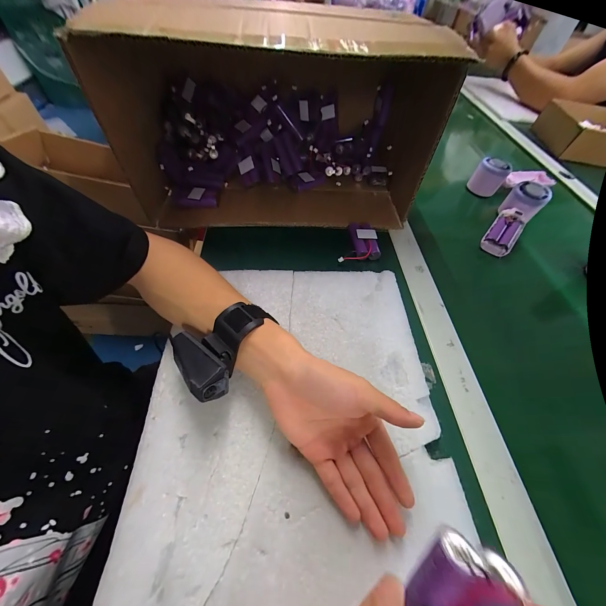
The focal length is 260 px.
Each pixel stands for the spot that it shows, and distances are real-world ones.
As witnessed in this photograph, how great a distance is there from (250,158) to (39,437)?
44.0 centimetres

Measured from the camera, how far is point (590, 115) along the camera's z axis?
2.322ft

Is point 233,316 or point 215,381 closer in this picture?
point 215,381

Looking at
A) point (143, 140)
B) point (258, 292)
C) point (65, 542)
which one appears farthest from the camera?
point (143, 140)

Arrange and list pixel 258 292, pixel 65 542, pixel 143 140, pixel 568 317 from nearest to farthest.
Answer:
pixel 65 542 < pixel 258 292 < pixel 143 140 < pixel 568 317

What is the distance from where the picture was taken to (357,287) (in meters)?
0.341

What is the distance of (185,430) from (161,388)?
5.2cm

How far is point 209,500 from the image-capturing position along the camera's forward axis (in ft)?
0.676

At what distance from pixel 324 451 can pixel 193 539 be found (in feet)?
0.376

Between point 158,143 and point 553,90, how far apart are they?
1.167m

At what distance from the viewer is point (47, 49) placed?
167.7 centimetres

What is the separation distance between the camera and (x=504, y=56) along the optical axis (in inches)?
35.68

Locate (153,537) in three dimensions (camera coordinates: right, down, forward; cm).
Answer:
(-11.1, 17.5, 19.1)

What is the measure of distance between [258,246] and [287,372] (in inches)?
11.23

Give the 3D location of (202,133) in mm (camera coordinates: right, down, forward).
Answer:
(-159, -269, 409)

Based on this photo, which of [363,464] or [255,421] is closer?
[363,464]

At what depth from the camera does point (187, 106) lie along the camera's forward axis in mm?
422

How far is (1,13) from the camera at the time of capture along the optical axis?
1.547 meters

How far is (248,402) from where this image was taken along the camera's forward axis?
0.829 feet

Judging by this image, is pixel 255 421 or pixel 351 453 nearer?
pixel 351 453

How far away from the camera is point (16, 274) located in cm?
18.8

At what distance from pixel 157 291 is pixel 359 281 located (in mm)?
243

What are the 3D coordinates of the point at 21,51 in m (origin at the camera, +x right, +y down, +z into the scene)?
(-1.839, -1.645, 1.675)
